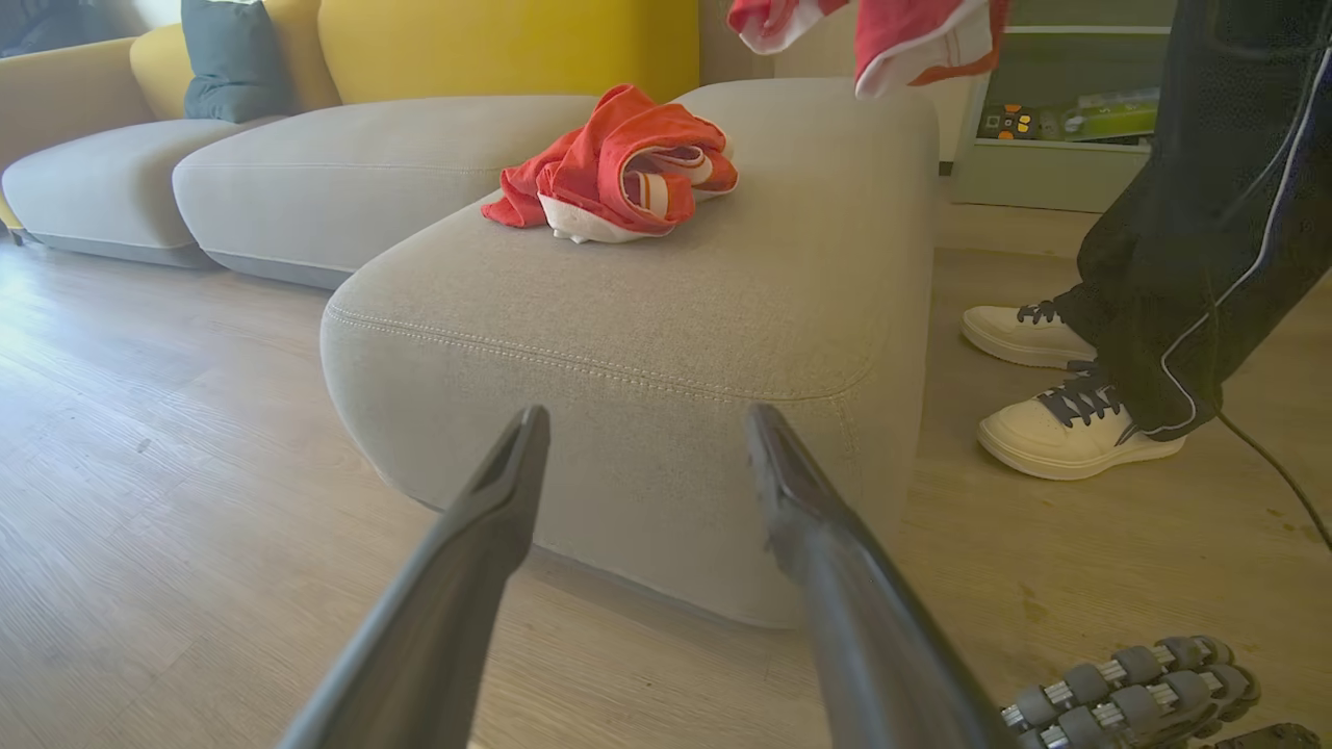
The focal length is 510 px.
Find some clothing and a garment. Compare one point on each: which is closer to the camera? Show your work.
Clothing: pixel (612, 185), depth ≈ 40.2 cm
Garment: pixel (1195, 282), depth ≈ 48.0 cm
Depths: 40.2 < 48.0
Answer: clothing
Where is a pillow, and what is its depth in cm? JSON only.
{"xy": [237, 92], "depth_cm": 139.9}
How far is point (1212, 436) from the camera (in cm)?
65.8
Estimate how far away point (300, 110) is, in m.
1.477
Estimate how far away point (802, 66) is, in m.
1.343
